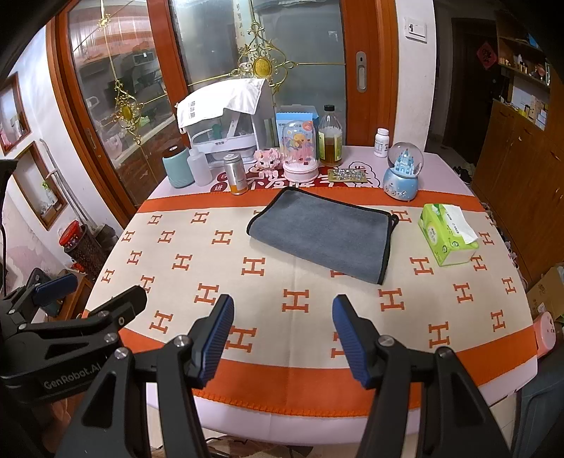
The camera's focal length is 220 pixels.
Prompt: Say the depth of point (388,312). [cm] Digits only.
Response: 32.8

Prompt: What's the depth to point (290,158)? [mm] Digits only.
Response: 591

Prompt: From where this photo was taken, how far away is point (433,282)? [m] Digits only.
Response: 0.347

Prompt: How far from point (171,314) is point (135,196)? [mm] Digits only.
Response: 1175

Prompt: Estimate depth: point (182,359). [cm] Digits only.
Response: 7.1

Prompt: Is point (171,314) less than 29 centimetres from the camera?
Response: no

